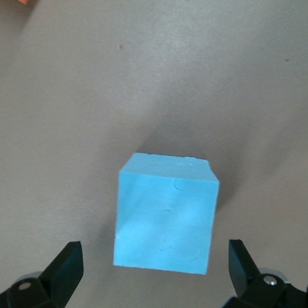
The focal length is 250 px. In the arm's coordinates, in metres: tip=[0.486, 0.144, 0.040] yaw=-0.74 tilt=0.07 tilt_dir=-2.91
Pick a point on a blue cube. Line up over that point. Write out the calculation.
Blue cube: at (165, 215)
Where the gripper would land: (155, 245)
Error right in the picture ≈ 0.007 m
Error up in the picture ≈ 0.024 m
Picture right, in the arm's axes = (cos(yaw), sin(yaw)) = (cos(-0.74), sin(-0.74)) = (0.738, -0.674)
Picture up, in the arm's axes = (-sin(yaw), cos(yaw)) = (0.674, 0.738)
Move = error right × picture right + error up × picture up = 0.007 × (0.738, -0.674) + 0.024 × (0.674, 0.738) = (0.021, 0.013) m
New position = tip + move = (0.486, 0.144) + (0.021, 0.013) = (0.507, 0.157) m
Length of the move = √(0.021² + 0.013²) = 0.025 m
Lined up already (within 0.02 m)? 0.025 ≥ 0.02, so no
